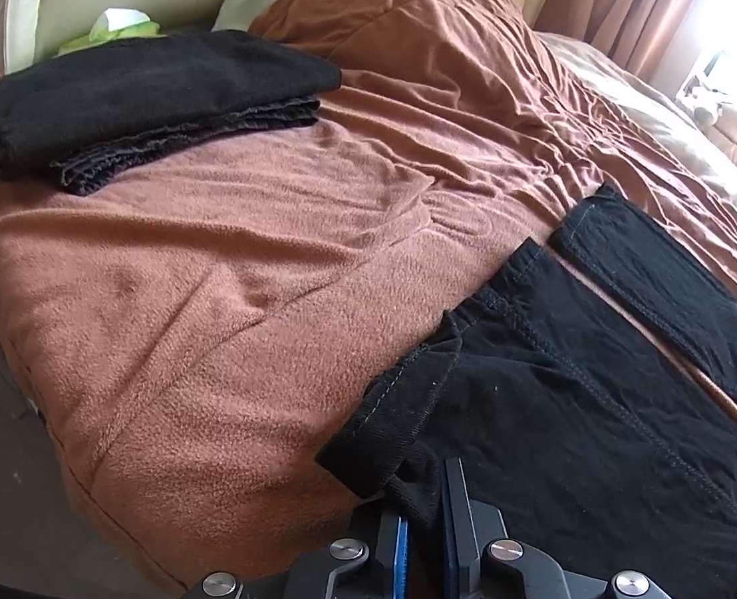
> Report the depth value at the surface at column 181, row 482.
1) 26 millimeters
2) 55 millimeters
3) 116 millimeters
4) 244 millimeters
3) 116 millimeters
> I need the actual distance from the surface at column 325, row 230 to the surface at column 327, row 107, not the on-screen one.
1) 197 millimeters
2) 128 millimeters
1) 197 millimeters
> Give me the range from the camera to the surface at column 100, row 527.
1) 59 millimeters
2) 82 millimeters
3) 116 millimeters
3) 116 millimeters
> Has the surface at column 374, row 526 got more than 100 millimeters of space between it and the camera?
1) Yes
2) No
2) No
